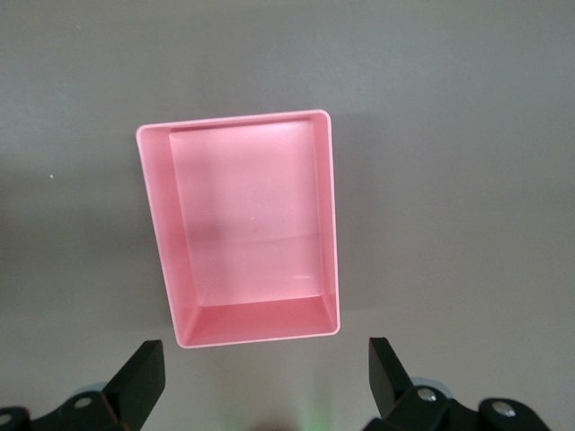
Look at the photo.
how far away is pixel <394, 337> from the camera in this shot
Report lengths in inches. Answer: 24.9 in
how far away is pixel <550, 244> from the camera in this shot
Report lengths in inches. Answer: 23.3 in
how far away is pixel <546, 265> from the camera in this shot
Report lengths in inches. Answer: 23.7 in
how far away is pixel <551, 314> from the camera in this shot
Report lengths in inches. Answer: 24.8 in
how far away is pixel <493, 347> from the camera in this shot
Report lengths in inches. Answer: 25.4 in
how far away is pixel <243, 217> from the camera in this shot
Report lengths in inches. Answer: 22.1 in
